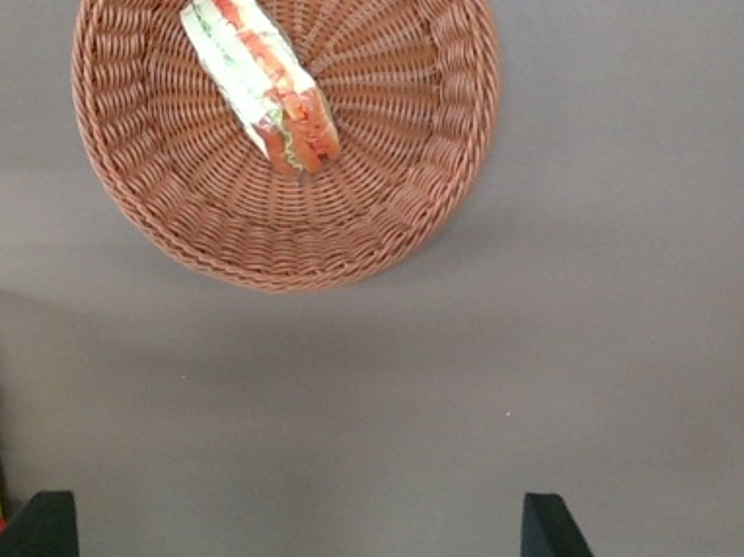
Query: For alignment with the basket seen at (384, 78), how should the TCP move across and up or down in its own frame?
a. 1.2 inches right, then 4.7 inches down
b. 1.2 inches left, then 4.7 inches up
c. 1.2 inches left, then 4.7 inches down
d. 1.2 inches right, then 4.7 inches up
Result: d
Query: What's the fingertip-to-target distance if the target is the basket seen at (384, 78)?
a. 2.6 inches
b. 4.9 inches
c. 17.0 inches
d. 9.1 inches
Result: c
